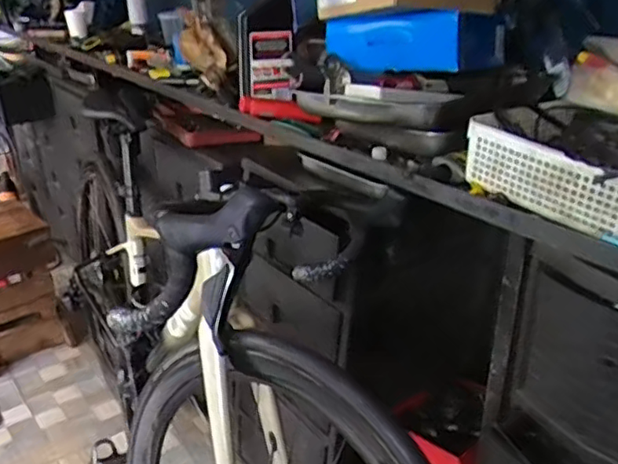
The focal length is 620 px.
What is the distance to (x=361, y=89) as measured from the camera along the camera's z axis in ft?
2.554

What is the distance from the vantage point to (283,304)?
118.2 cm

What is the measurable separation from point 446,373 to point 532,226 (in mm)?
565

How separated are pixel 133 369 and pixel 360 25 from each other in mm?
790

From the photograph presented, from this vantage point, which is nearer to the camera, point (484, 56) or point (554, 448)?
point (554, 448)

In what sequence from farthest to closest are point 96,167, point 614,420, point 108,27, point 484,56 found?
1. point 108,27
2. point 96,167
3. point 484,56
4. point 614,420

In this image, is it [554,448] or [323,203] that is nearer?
[554,448]

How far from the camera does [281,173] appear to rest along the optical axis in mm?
1136

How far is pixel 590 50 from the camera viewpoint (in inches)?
33.47

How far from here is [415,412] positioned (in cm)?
117.8

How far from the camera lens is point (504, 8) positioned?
1.038m

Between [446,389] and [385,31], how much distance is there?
2.229 feet

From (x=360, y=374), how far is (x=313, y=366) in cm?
43.0

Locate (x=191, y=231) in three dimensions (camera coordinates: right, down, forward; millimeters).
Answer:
(-121, -1, 634)

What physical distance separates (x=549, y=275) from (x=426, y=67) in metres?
0.333

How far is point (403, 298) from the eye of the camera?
45.49 inches

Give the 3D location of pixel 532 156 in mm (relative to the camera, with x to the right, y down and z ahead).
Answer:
(252, -85, 696)

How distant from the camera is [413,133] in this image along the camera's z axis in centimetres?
85.2

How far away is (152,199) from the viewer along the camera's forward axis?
146.0cm

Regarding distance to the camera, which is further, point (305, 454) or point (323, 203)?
point (305, 454)

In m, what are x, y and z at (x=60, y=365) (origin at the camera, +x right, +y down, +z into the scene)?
(-0.702, 0.376, 1.732)

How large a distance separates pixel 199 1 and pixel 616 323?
1.244 meters

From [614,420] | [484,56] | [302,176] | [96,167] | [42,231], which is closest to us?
[614,420]
